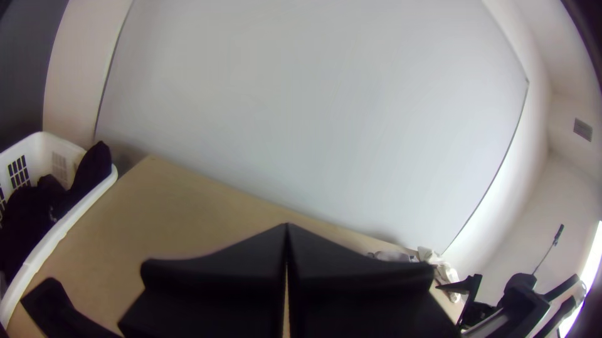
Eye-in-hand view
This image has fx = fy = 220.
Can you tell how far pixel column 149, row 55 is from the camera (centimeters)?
52.6

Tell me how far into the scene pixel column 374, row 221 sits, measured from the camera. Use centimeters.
83.5

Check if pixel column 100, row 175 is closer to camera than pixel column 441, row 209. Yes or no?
Yes

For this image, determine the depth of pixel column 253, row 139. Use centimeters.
66.8

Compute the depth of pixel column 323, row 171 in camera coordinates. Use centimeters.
72.7

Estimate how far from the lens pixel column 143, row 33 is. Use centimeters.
49.1

